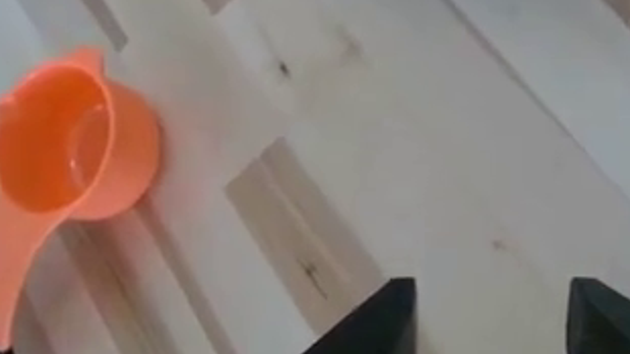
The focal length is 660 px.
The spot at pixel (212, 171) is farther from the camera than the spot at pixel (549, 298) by 8.3 cm.
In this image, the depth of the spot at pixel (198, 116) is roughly 33.0 cm.
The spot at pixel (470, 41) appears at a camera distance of 27.1 cm.
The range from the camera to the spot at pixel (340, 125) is 29.3 cm.
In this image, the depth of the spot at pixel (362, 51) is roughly 29.4 cm.
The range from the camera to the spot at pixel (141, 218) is 33.4 cm.
